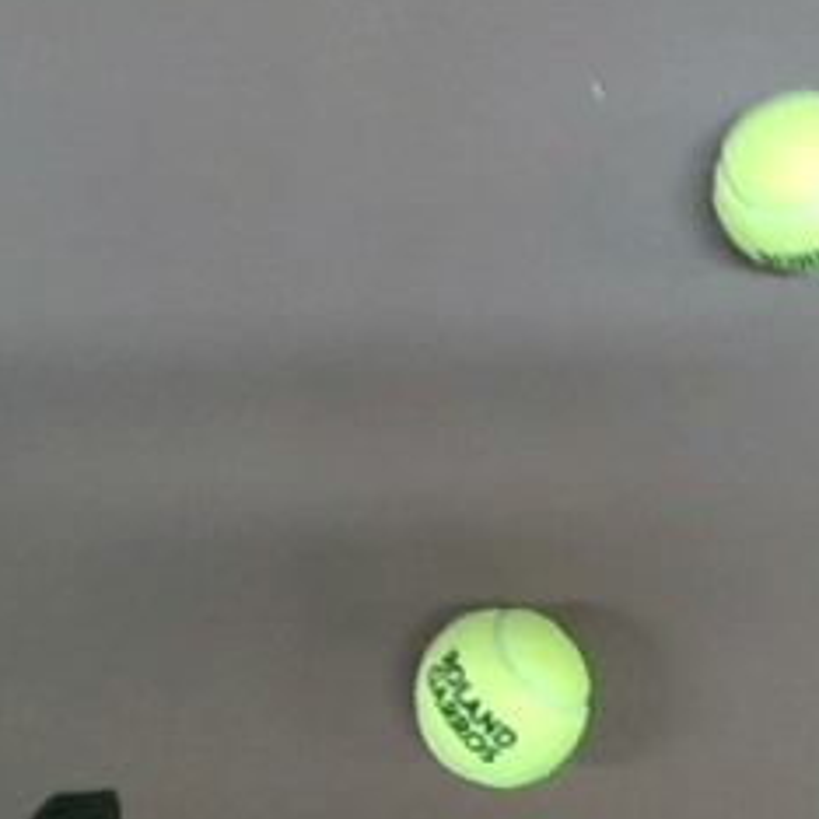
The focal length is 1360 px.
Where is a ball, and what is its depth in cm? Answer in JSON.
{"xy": [803, 173], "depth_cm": 48.7}
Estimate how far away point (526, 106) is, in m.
0.550
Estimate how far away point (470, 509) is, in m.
0.562
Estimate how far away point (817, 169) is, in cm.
48.6
